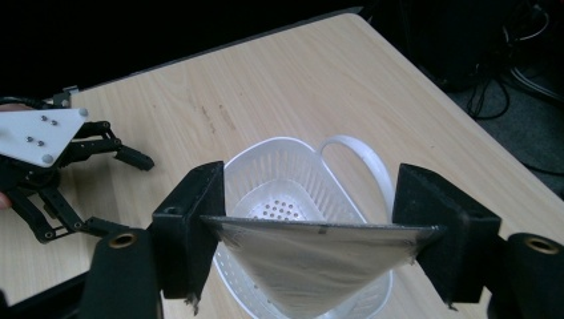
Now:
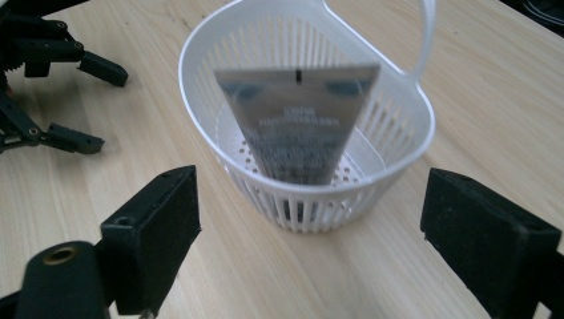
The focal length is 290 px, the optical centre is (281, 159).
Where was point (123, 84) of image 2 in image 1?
[148, 169]
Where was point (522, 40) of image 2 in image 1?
[485, 159]
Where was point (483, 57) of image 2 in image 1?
[453, 173]
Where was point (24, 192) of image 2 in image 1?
[58, 267]
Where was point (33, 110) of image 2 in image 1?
[69, 187]
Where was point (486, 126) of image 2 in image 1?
hidden
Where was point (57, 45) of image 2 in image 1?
[101, 143]
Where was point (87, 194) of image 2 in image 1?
hidden
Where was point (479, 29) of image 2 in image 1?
[452, 145]
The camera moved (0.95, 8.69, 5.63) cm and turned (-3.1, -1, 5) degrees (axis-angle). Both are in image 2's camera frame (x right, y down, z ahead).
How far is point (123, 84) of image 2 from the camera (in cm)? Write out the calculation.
Match in image 1: (148, 169)
Lens distortion: small
Without the rotation = (148, 169) rotated by (3.1, 1, -5) degrees = (155, 165)
Shift in y = 165 - 84 = 81 px
Pixels from centre = 165 - 159 = 6 px
Depth = (focal length · move down - pixels from centre · move ahead) / shift = (290 · 8.69 - 6 · 5.63) / 81 = (2520.1 - 33.78) / 81 = 2486.32 / 81 = 30.7 cm
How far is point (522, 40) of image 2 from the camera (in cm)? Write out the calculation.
Match in image 1: (485, 159)
Lens distortion: small
Without the rotation = (485, 159) rotated by (3.1, 1, -5) degrees = (492, 125)
Shift in y = 125 - 40 = 85 px
Pixels from centre = 125 - 159 = -34 px
Depth = (focal length · move down - pixels from centre · move ahead) / shift = (290 · 8.69 - (-34) · 5.63) / 85 = (2520.1 - (-191.42)) / 85 = 2711.52 / 85 = 31.9 cm
